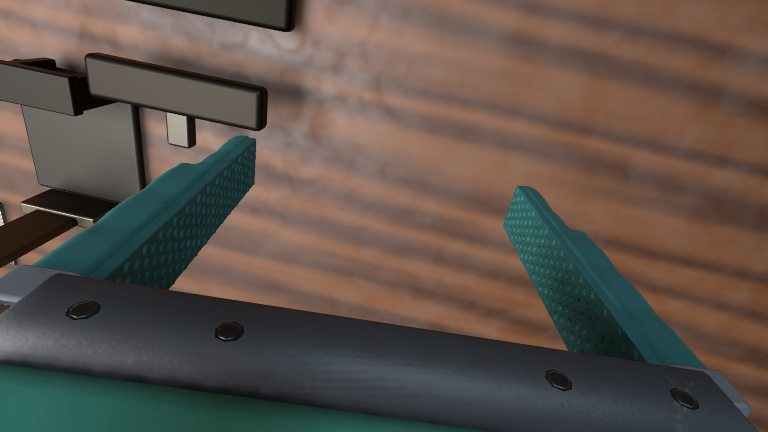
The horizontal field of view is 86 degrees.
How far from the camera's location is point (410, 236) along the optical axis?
0.477m

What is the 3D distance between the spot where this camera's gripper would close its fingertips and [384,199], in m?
0.254

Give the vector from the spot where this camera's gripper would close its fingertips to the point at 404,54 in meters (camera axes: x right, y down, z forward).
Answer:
(0.019, -0.138, 0.186)

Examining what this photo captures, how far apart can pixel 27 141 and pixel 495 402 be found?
632 mm

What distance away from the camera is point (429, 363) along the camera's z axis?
0.237 ft

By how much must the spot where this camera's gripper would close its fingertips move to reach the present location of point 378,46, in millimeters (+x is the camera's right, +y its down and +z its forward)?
(-6, -145, 186)

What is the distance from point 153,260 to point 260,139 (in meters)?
0.358

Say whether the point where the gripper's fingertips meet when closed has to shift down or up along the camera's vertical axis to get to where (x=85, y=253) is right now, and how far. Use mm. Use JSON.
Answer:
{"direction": "down", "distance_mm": 25}

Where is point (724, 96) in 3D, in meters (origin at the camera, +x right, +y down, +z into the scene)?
(0.304, -0.107, 0.370)

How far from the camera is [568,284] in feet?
0.466

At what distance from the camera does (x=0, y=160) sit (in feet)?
1.690

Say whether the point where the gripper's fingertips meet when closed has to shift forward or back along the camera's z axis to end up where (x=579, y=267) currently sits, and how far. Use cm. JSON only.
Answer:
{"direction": "back", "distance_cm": 6.9}

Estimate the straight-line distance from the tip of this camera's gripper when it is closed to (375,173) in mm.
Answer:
244

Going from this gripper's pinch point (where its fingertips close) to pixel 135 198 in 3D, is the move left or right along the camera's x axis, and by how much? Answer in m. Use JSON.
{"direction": "left", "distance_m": 0.076}

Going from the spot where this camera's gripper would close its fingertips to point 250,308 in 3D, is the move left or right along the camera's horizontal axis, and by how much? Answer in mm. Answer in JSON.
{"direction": "left", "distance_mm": 25}

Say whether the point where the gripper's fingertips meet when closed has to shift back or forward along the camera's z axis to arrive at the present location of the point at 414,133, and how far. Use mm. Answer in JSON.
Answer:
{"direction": "forward", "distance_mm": 217}

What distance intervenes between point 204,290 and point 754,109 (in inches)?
25.02

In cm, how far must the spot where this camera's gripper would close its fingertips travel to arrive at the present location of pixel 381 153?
23.7

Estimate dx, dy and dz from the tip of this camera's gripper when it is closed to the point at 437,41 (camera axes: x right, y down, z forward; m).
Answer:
(0.049, -0.146, 0.177)

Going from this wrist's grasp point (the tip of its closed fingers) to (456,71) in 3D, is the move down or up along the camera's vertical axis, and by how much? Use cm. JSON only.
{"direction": "up", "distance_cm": 12.1}
